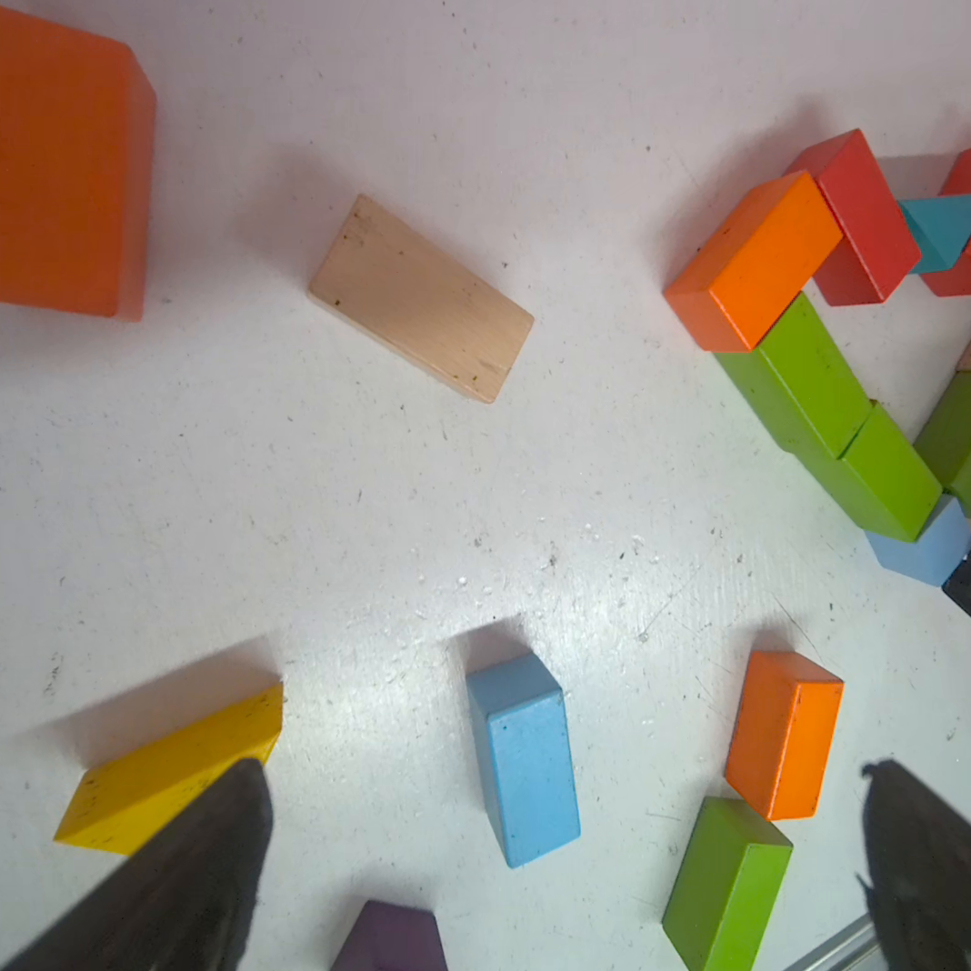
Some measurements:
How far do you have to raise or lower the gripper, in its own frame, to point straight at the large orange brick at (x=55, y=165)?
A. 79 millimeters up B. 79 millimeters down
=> A.
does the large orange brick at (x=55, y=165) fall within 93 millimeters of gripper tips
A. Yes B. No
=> B.
